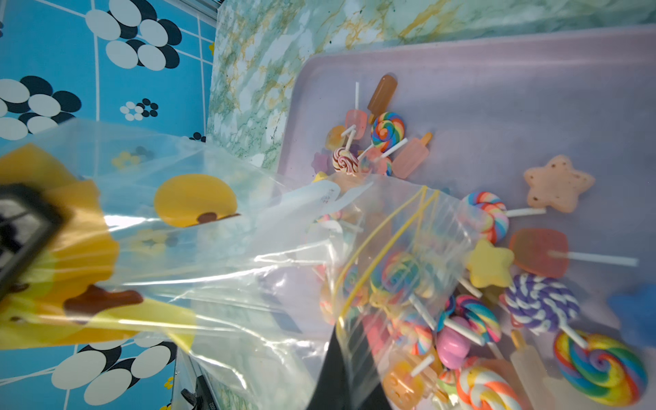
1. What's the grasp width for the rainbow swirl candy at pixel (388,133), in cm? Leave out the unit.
2.6
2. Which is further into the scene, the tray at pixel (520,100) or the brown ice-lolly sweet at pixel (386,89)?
brown ice-lolly sweet
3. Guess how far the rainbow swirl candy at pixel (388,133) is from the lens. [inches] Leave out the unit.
6.8
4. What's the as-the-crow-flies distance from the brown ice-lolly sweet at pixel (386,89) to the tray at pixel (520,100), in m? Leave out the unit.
0.089
